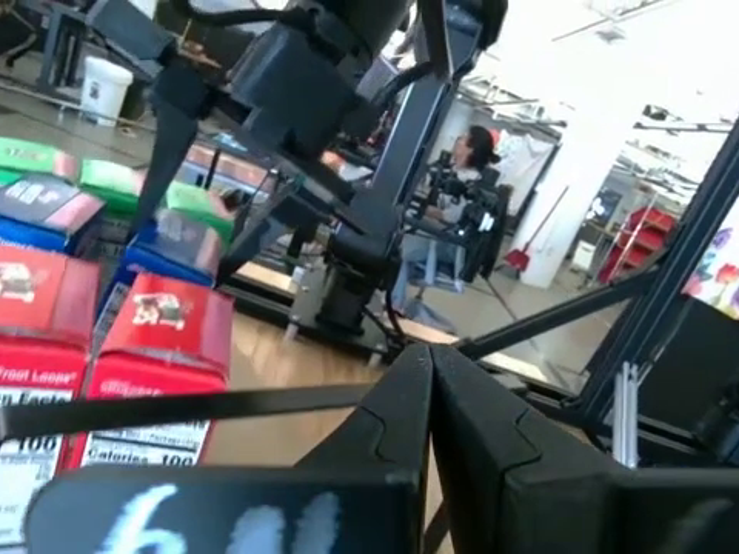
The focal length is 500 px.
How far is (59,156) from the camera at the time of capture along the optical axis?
11.94 inches

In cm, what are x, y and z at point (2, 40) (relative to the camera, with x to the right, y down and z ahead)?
(-340.6, -219.4, 473.6)

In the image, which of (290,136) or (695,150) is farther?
(695,150)

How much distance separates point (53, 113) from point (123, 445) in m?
5.716

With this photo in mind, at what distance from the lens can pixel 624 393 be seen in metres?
0.622

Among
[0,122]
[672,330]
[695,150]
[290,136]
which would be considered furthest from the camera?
[695,150]

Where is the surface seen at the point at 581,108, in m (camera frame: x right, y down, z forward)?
(2.141, -1.704, 4.959)

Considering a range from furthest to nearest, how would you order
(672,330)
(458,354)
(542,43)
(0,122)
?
(542,43), (0,122), (672,330), (458,354)

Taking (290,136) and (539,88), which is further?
(539,88)

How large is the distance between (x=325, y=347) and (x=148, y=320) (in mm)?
437

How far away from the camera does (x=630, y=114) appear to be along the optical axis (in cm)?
479.5

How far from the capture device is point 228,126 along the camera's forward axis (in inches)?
10.72

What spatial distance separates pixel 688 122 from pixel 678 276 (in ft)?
16.548

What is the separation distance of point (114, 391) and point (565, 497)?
15.4 cm

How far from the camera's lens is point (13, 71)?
15.890 ft

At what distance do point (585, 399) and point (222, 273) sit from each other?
552 millimetres

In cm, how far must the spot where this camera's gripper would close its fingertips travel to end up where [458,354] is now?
1.1

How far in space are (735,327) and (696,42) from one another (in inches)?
127.72

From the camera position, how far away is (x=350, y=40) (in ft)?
0.862

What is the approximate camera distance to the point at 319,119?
253 mm

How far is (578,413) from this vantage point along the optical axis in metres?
0.657

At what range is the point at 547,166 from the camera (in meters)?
5.118

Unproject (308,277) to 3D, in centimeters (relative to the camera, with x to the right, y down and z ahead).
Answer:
(-8.7, 0.1, 72.4)

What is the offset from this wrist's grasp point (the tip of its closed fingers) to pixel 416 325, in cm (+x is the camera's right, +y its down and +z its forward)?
(5.6, 5.3, 63.7)

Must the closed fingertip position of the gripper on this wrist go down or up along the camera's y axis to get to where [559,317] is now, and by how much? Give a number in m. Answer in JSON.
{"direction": "down", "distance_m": 0.031}

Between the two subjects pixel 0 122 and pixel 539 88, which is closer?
pixel 0 122

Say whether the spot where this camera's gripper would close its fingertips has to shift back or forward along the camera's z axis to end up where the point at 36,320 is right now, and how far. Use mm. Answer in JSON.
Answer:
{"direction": "forward", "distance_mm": 47}
